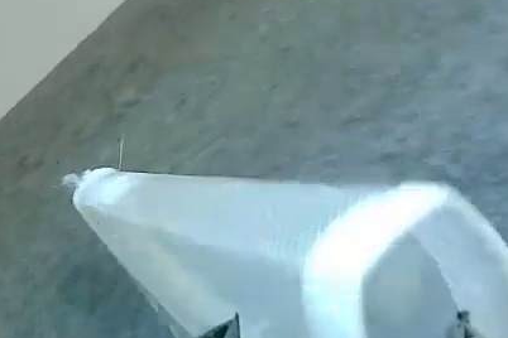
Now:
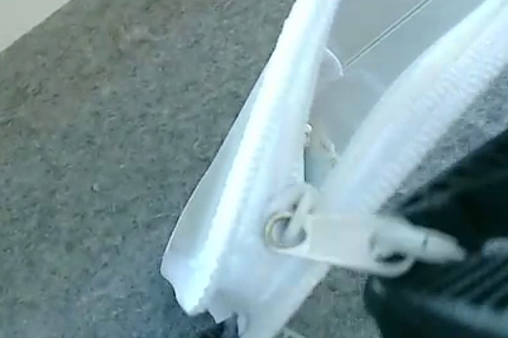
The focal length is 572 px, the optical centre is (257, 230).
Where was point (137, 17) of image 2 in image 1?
[125, 78]
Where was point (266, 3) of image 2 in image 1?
[243, 57]
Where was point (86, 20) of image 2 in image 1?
[74, 85]
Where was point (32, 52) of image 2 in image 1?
[27, 121]
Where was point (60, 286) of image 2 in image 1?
out of view
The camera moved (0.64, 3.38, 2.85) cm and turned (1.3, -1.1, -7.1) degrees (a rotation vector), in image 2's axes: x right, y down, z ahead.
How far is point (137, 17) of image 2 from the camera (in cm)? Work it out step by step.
Match in image 1: (125, 78)
Lens distortion: small
With the camera's turn undone = (125, 78) rotated by (-1.3, 1.1, 7.1) degrees = (156, 78)
Disparity in y = 78 − 17 = 61 px
Pixels from centre = 78 − 230 = -152 px
Depth = (focal length × move down − pixels from centre × move ahead) / disparity = (572 × 3.38 − (-152) × 2.85) / 61 = (1933.36 − (-433.2)) / 61 = 2366.56 / 61 = 38.8 cm
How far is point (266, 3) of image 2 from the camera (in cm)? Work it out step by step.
Match in image 1: (243, 57)
Lens distortion: small
With the camera's turn undone = (243, 57) rotated by (-1.3, 1.1, 7.1) degrees = (275, 71)
Disparity in y = 71 − 3 = 68 px
Pixels from centre = 71 − 230 = -159 px
Depth = (focal length × move down − pixels from centre × move ahead) / disparity = (572 × 3.38 − (-159) × 2.85) / 68 = (1933.36 − (-453.15)) / 68 = 2386.51 / 68 = 35.1 cm
